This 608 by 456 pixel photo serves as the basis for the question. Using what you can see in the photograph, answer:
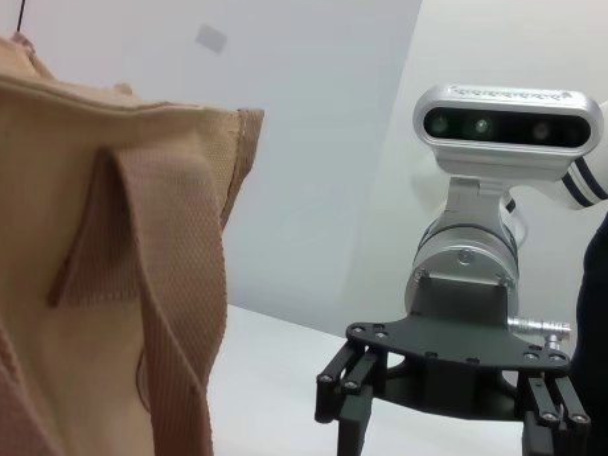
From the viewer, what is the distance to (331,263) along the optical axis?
0.93 meters

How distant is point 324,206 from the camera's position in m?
0.91

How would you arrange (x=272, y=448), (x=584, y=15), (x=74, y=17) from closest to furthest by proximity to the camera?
(x=272, y=448)
(x=74, y=17)
(x=584, y=15)

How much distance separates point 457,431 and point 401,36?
421 millimetres

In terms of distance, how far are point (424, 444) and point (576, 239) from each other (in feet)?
3.35

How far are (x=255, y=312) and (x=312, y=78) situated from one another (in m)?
0.27

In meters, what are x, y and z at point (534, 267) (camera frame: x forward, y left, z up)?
(1.580, -0.447, -0.077)

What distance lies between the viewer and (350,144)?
2.937 ft

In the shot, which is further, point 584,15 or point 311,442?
point 584,15

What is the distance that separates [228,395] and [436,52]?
95.3 centimetres

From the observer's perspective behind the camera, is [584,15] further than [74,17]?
Yes

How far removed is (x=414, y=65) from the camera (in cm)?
143.2

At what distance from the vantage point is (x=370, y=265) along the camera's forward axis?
1.52 metres

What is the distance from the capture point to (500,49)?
1450 mm

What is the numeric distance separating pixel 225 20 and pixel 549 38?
81.2 cm

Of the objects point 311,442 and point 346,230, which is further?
point 346,230

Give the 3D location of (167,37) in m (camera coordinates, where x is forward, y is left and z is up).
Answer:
(0.837, 0.141, 0.197)

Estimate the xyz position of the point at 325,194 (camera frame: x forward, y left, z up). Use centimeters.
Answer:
(90.5, -2.4, 3.7)

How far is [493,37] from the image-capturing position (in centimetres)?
144.2

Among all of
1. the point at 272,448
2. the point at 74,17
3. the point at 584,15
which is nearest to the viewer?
the point at 272,448

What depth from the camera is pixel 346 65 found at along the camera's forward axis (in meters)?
0.87

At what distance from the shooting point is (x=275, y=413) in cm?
63.2

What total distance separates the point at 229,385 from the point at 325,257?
0.29 m
